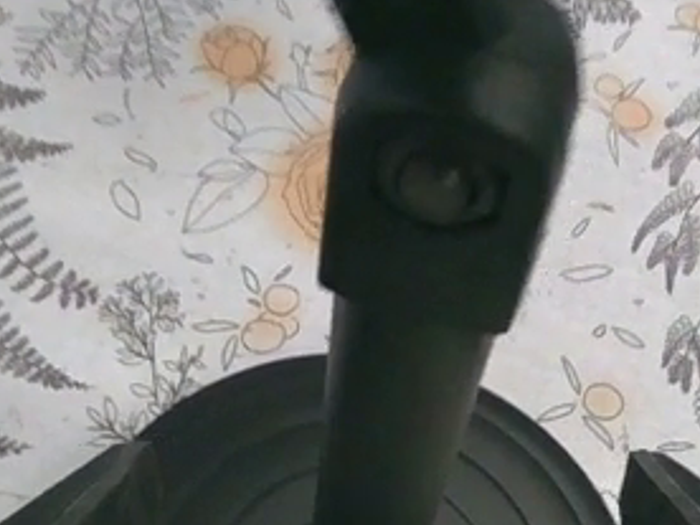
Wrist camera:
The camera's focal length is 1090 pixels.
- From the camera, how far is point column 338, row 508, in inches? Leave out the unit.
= 5.7
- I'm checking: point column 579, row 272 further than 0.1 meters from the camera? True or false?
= true
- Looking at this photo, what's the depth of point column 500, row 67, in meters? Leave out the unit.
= 0.078
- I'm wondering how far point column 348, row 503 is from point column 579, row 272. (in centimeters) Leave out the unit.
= 13.4
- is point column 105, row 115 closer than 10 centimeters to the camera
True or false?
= false
